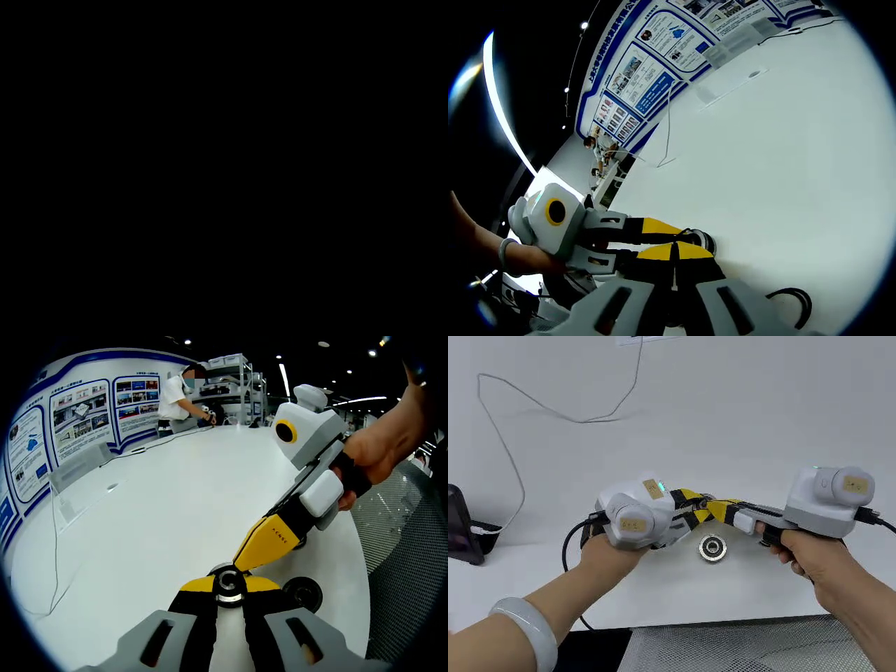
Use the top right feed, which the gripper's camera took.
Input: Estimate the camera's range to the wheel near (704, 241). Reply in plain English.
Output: Seen from the camera, the wheel near (704, 241) lies at a depth of 126 mm.
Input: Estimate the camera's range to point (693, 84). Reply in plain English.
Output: Seen from the camera, point (693, 84) lies at a depth of 1975 mm.
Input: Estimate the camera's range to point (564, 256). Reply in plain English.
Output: Seen from the camera, point (564, 256) lies at a depth of 108 mm.
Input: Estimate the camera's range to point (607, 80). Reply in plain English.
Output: Seen from the camera, point (607, 80) lies at a depth of 2200 mm.
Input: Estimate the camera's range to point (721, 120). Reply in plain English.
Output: Seen from the camera, point (721, 120) lies at a depth of 295 mm.
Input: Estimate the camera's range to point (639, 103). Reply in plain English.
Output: Seen from the camera, point (639, 103) lies at a depth of 2541 mm.
